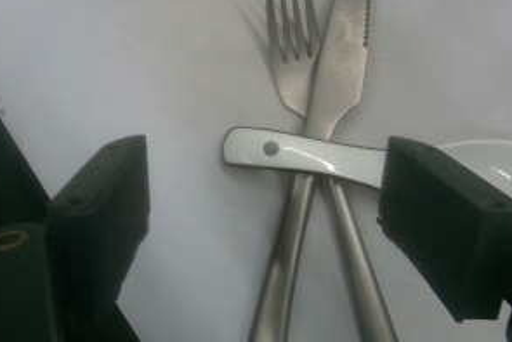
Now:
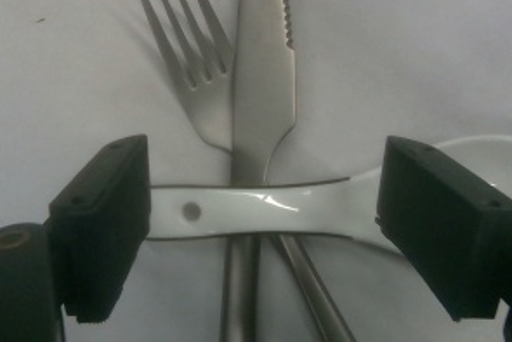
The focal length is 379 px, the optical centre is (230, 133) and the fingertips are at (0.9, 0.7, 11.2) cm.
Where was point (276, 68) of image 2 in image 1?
[352, 60]
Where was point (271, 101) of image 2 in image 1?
[343, 84]
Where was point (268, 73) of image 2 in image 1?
[345, 63]
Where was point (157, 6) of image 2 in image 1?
out of view
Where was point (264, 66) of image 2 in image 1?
[343, 57]
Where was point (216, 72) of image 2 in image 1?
[303, 55]
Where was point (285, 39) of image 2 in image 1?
[362, 40]
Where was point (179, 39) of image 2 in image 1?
[283, 26]
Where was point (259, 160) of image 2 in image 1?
[324, 127]
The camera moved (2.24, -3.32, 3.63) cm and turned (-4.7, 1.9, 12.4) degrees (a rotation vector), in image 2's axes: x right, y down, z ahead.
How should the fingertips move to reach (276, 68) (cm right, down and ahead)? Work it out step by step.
Match in image 1: (352, 60)
Lens distortion: small
Corrected for the turn = (352, 60) rotated by (4.7, -1.9, -12.4) degrees = (319, 5)
Disparity in y = 5 - 68 = -63 px
Pixels from centre = 5 - 133 = -128 px
Depth = (focal length * move down - pixels from centre * move ahead) / disparity = (379 * (-3.32) - (-128) * 3.63) / (-63) = (-1258.28 - (-464.64)) / (-63) = -793.64 / (-63) = 12.6 cm
Right of the camera = (x - centre x) * depth / focal length = (276 - 230) * 12.6 / 379 = 1.5 cm
Down from the camera = (y - centre y) * depth / focal length = (68 - 133) * 12.6 / 379 = -2.2 cm
Offset = (right, down, depth) - fingertips = (1.5, -2.2, 12.6) - (0.9, 0.7, 11.2) = (0.6, -2.9, 1.4) cm
Between the fingers? no
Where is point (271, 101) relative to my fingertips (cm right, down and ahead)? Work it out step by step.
Match in image 1: (343, 84)
Lens distortion: small
Corrected for the turn = (343, 84) rotated by (4.7, -1.9, -12.4) degrees = (315, 31)
Disparity in y = 31 - 101 = -70 px
Pixels from centre = 31 - 133 = -102 px
Depth = (focal length * move down - pixels from centre * move ahead) / disparity = (379 * (-3.32) - (-102) * 3.63) / (-70) = (-1258.28 - (-370.26)) / (-70) = -888.02 / (-70) = 12.7 cm
Right of the camera = (x - centre x) * depth / focal length = (271 - 230) * 12.7 / 379 = 1.4 cm
Down from the camera = (y - centre y) * depth / focal length = (101 - 133) * 12.7 / 379 = -1.1 cm
Offset = (right, down, depth) - fingertips = (1.4, -1.1, 12.7) - (0.9, 0.7, 11.2) = (0.5, -1.8, 1.5) cm
Between the fingers? no
